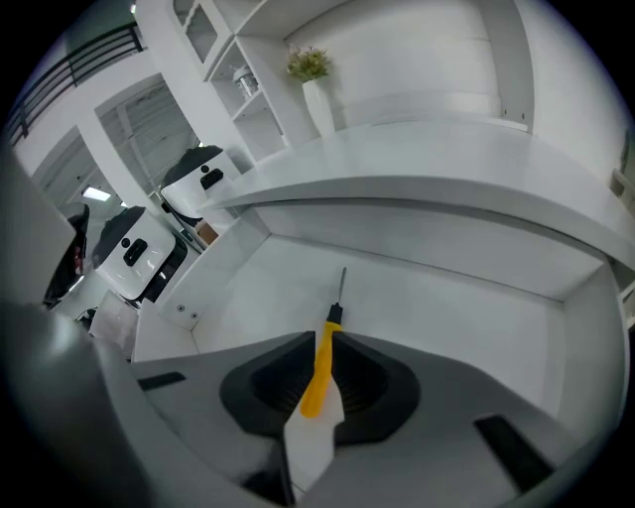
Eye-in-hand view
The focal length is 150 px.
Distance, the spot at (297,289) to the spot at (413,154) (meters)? I'd say 0.209 meters.
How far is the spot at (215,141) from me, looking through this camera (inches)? The depth is 38.1 inches.
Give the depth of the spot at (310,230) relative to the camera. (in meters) 0.246 meters, roughly.
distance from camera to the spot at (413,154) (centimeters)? The depth is 9.9 centimeters.
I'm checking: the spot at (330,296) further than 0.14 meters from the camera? Yes.
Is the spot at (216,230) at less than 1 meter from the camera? Yes.
